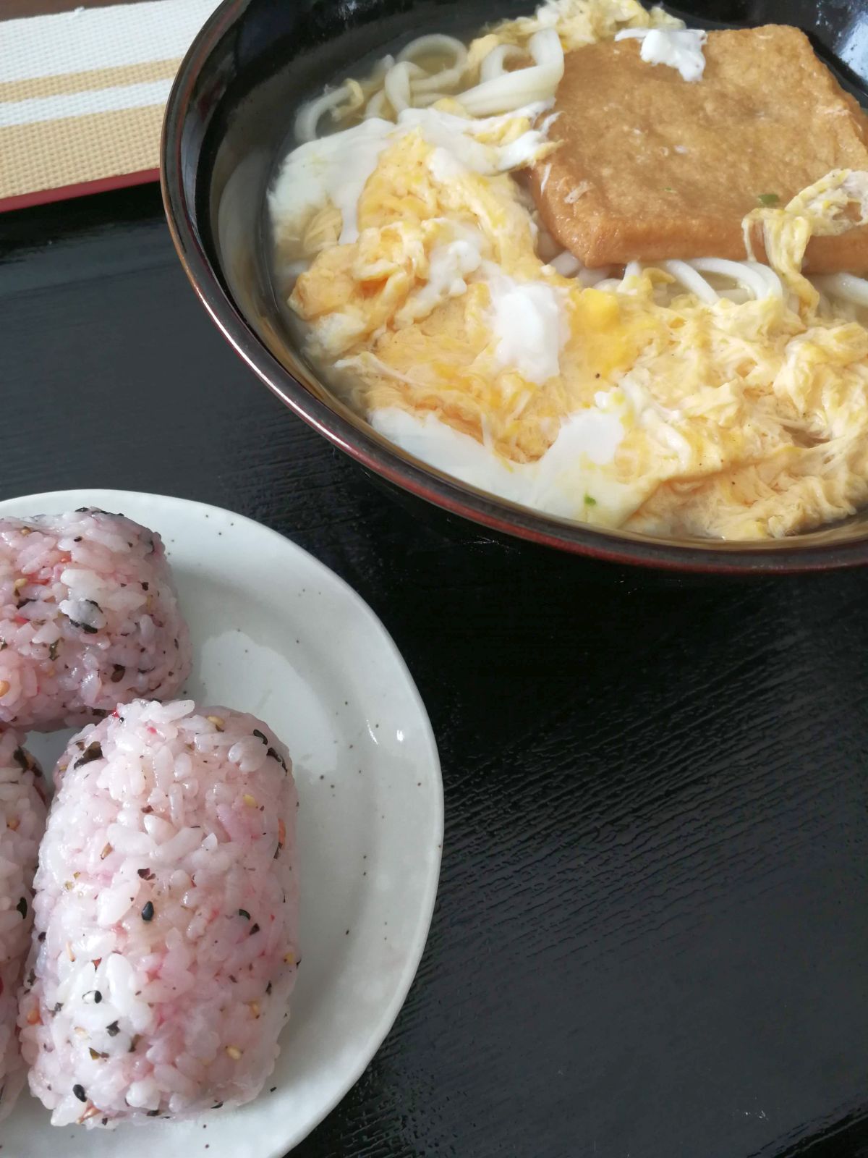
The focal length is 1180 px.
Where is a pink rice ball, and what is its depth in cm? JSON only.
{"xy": [161, 916], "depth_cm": 17.4}
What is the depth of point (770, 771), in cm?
23.2
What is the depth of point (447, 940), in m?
0.211
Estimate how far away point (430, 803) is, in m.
0.206
